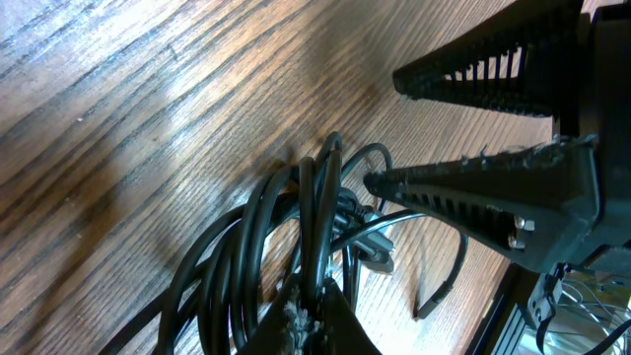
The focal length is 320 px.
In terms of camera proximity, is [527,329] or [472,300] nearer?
[472,300]

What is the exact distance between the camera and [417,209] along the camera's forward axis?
0.481 ft

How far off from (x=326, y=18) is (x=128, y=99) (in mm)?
93

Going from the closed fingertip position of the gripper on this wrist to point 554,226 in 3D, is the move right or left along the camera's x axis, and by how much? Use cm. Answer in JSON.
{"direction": "right", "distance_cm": 7.3}

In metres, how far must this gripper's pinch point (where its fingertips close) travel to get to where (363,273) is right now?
0.107

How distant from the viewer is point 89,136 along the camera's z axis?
10.3 cm

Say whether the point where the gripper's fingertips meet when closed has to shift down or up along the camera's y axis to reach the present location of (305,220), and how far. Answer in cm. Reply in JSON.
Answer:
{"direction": "up", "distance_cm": 2.2}

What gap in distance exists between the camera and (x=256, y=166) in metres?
0.140

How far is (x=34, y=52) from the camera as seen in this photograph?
0.092m

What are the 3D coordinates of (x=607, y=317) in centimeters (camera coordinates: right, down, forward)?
(93.1, 44.3, 101.5)

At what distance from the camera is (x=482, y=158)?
109mm

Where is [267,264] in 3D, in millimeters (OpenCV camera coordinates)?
(-23, 41, 153)

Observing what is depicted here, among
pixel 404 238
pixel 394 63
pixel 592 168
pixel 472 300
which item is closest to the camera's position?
pixel 592 168

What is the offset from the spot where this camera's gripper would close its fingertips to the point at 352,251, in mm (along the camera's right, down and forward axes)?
(18, 1, 55)

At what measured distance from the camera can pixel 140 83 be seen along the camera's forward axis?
0.357 feet

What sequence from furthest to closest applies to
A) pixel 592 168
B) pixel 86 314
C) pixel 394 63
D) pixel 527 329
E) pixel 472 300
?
pixel 527 329 > pixel 472 300 > pixel 394 63 > pixel 86 314 > pixel 592 168

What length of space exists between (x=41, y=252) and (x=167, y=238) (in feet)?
0.122

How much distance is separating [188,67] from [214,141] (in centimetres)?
2.9

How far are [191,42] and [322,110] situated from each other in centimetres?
6.5

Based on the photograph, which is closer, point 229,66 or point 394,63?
point 229,66

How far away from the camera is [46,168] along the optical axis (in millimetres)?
98

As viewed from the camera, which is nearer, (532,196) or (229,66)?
(532,196)

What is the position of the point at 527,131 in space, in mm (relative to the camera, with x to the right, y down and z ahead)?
(199, -44, 299)

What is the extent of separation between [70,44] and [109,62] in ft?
0.035

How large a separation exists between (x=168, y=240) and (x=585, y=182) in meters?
0.136

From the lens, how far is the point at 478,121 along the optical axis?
0.801 ft

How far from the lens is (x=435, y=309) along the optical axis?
0.841 ft
